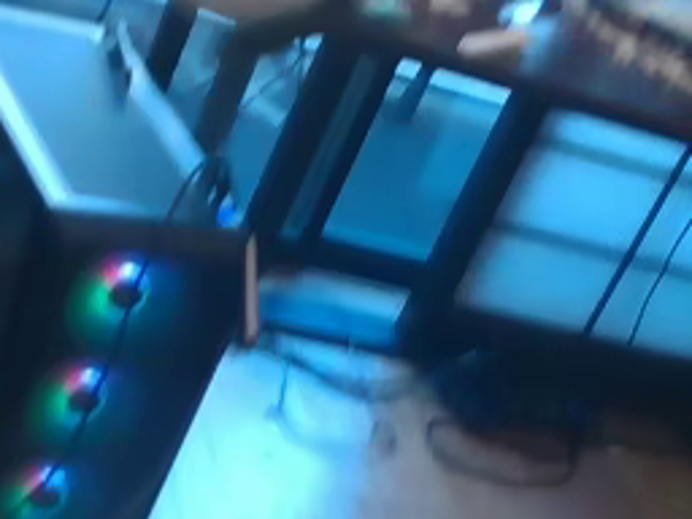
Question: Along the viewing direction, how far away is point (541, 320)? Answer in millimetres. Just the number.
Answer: 2909

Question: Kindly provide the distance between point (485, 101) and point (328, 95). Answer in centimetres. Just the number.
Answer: 33.3

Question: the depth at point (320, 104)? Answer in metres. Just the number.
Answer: 2.576

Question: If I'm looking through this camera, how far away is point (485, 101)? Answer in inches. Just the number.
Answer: 109.3

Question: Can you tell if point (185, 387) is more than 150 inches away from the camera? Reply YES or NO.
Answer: NO

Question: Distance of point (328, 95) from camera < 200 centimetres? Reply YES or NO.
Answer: NO

